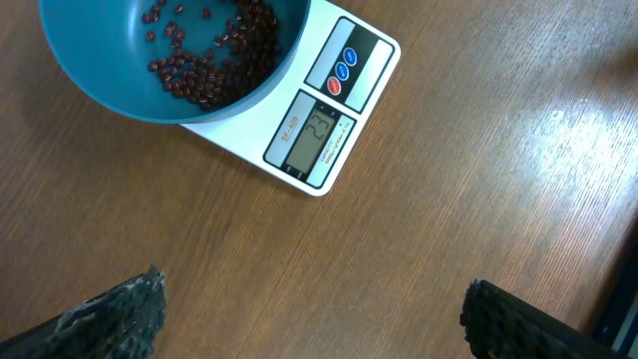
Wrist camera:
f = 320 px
distance from the bowl at column 110, row 85 to the surface at column 423, row 107 is roughly 25 cm
distance from the surface at column 398, row 236 to the scale at column 324, row 119 is roughly 12 cm
distance from the surface at column 382, row 214 to the surface at column 562, row 206 is roughly 16 cm
distance from the surface at column 79, row 212 to the surface at column 203, row 149 is roughly 13 cm
The scale at column 324, row 119 is at a depth of 27 cm.
The scene depth at the bowl at column 110, row 85 is 22 cm.
